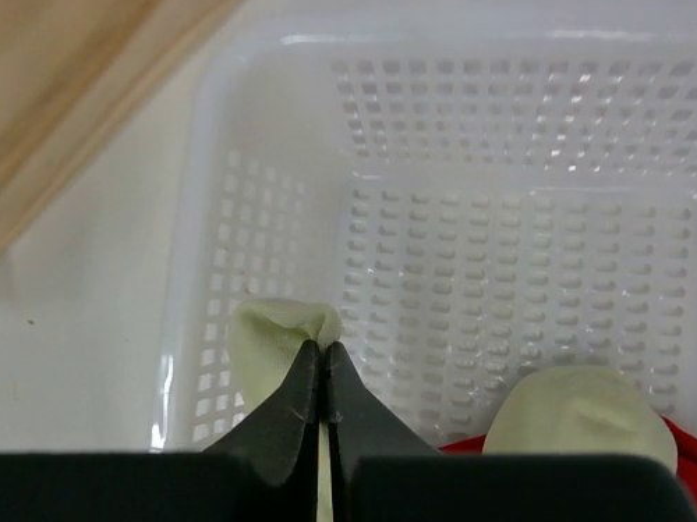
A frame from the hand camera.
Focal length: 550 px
Which is nearer to us in this shot, the spot at <335, 210> or the spot at <25, 61>? -> the spot at <335, 210>
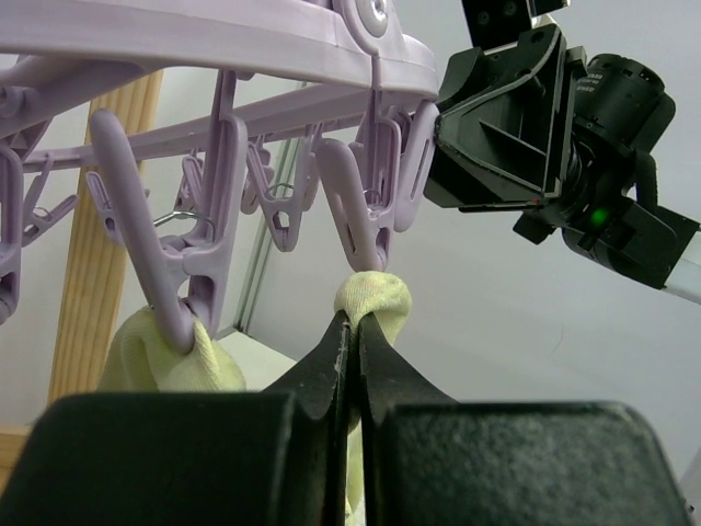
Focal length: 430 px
Which is nearer to us in this shot, the spot at <569, 122> or the spot at <654, 187>? -> the spot at <569, 122>
